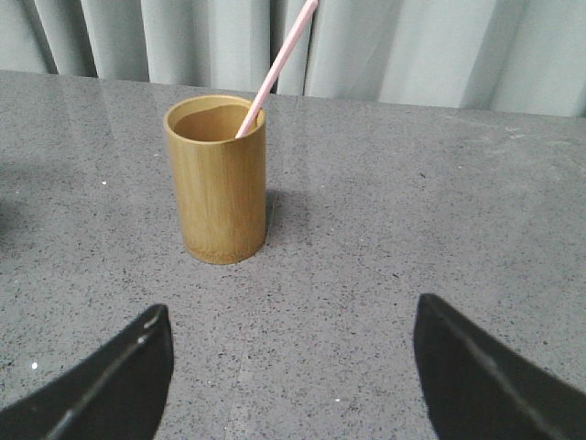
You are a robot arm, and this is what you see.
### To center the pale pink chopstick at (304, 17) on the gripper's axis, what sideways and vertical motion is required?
0.2 inches to the right and 3.4 inches up.

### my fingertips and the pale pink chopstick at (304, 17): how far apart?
Around 11.2 inches.

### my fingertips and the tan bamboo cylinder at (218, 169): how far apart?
Around 9.5 inches.

